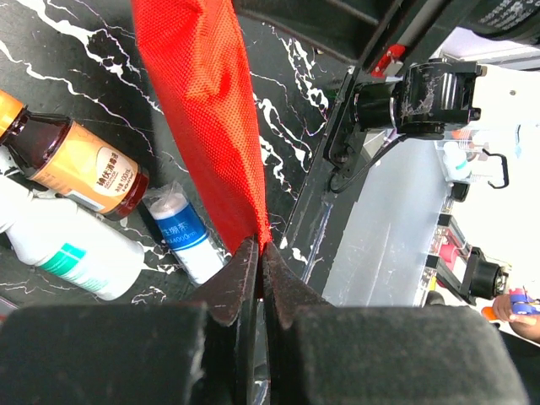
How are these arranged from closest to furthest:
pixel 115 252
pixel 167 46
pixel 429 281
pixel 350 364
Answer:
1. pixel 350 364
2. pixel 167 46
3. pixel 115 252
4. pixel 429 281

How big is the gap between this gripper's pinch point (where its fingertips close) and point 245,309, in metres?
0.07

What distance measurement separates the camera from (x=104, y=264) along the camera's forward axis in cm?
21.3

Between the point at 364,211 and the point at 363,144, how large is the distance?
109mm

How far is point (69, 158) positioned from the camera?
192 millimetres

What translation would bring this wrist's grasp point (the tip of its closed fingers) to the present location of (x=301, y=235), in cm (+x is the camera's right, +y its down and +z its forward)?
(5.0, 2.1, 27.6)

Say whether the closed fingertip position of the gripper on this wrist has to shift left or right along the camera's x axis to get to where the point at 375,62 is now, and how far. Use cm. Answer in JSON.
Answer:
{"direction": "right", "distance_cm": 5.6}

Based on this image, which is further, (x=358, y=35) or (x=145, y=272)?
(x=145, y=272)

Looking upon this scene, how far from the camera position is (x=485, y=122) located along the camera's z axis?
1.202 ft

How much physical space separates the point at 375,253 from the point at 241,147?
0.50 meters

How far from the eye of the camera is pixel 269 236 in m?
0.15

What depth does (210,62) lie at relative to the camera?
133mm

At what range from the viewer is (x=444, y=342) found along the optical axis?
1.23 inches

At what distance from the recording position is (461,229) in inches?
35.87

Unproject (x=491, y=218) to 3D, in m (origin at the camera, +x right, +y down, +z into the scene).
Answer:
(0.626, 0.036, 0.900)

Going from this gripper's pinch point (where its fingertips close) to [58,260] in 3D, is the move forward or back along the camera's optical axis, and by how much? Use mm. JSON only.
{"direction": "forward", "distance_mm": 47}

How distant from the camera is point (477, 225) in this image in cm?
93.0

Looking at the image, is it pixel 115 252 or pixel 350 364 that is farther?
pixel 115 252

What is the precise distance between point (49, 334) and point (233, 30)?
14.0cm

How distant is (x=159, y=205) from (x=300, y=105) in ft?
0.72

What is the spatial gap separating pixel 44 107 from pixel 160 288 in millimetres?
168

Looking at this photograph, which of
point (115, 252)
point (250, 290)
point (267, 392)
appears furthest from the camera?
point (267, 392)

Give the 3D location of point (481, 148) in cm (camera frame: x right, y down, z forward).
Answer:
(44.6, -11.5, 67.1)

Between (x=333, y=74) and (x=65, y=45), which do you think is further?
(x=333, y=74)

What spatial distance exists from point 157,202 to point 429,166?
630mm

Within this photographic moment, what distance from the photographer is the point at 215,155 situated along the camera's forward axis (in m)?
0.14

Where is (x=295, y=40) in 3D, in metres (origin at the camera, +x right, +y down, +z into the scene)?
(0.036, -0.185, 0.372)
